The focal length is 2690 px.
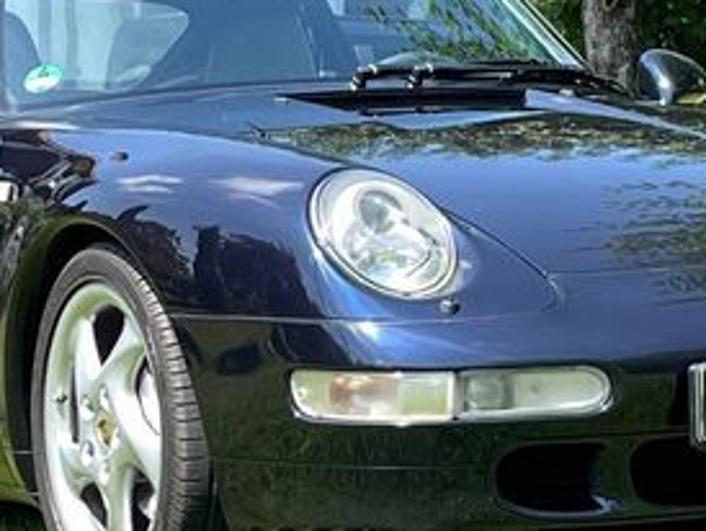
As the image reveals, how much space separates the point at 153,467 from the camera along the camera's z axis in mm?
4776

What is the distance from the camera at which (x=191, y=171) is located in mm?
4740

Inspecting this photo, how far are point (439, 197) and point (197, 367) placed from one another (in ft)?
1.66

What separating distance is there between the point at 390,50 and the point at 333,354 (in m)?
1.42

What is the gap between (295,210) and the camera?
4534mm

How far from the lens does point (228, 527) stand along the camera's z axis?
465cm

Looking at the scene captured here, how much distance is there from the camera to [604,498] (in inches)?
178

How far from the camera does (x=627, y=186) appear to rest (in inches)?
189

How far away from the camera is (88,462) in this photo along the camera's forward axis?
499cm

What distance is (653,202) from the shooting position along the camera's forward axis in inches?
187

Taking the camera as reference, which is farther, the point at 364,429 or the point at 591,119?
the point at 591,119

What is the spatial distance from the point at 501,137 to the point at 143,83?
36.1 inches

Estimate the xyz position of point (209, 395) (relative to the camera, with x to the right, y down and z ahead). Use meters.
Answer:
(-0.24, 0.22, 4.58)

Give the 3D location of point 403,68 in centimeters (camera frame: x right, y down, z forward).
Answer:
(10, -41, 554)

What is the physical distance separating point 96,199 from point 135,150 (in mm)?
127

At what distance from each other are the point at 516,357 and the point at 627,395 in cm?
20

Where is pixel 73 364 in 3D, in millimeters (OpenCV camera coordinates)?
(-520, 184, 5025)

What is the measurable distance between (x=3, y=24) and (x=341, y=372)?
1.68 metres

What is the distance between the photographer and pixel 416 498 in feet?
14.6

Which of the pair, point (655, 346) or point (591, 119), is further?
point (591, 119)
